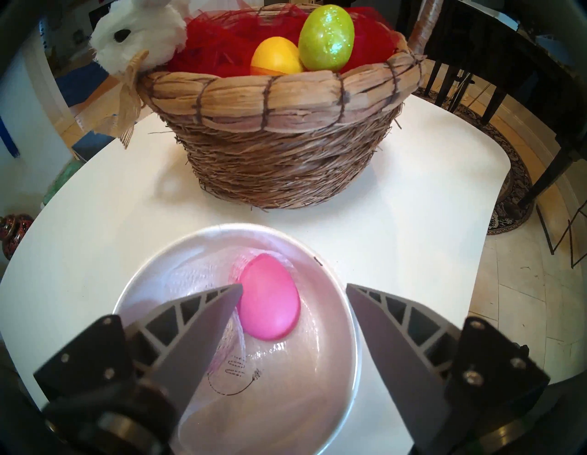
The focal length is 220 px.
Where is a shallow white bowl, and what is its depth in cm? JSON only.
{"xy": [329, 397], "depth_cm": 10.1}
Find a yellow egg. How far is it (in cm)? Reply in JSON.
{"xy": [275, 57], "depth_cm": 13.2}
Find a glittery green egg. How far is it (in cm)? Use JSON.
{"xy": [328, 34], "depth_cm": 11.5}
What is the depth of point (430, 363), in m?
0.063
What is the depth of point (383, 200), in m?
0.225
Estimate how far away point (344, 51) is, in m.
0.124
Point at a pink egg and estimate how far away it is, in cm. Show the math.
Position in the image: (270, 302)
Endpoints: (268, 340), (269, 255)
Span in pixels = √((269 - 268)² + (340 - 255)²) = 85 px
Physical span ≈ 5.1 cm
Distance from the camera = focal length × physical span / span in pixels = 220 × 5.1 / 85 = 13.2 cm
